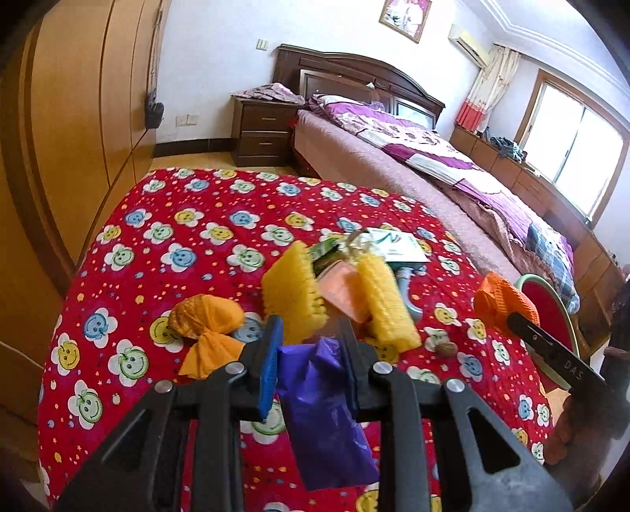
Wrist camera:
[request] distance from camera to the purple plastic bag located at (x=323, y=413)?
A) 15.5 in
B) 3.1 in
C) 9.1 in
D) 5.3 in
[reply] B
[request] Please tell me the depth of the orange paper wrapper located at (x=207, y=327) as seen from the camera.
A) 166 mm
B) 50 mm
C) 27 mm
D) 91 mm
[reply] A
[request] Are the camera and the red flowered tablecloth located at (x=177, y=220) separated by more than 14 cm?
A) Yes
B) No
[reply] A
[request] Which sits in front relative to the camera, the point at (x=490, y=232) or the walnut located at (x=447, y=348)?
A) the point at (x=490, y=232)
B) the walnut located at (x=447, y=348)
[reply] B
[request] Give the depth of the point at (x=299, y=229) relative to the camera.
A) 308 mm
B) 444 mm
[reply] A
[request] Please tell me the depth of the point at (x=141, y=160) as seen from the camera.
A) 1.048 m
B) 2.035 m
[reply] A
